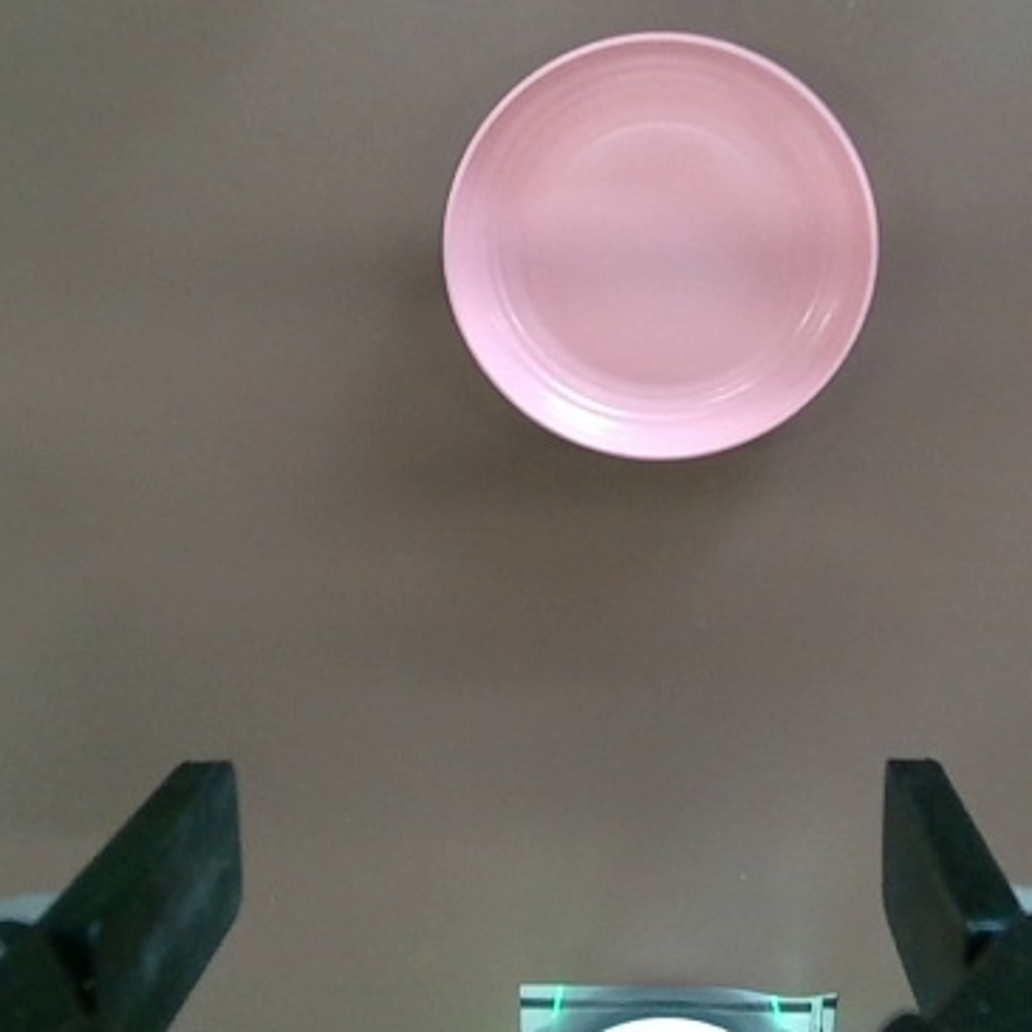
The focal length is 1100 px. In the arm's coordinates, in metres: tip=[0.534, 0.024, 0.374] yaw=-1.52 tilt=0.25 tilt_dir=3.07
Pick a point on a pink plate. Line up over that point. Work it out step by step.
Pink plate: at (660, 230)
Going straight down, the gripper lands at: (634, 237)
Error right in the picture ≈ 0.012 m
Error up in the picture ≈ 0.003 m
Picture right, in the arm's axes = (cos(yaw), sin(yaw)) = (cos(-1.52), sin(-1.52)) = (0.051, -0.999)
Picture up, in the arm's axes = (-sin(yaw), cos(yaw)) = (0.999, 0.051)
Move = error right × picture right + error up × picture up = 0.012 × (0.051, -0.999) + 0.003 × (0.999, 0.051) = (0.004, -0.012) m
Target = tip + move = (0.534, 0.024) + (0.004, -0.012) = (0.538, 0.012) m
Distance to move = √(0.004² + (-0.012)²) = 0.013 m
Already lined up (within 0.02 m)? 0.013 < 0.02, so yes
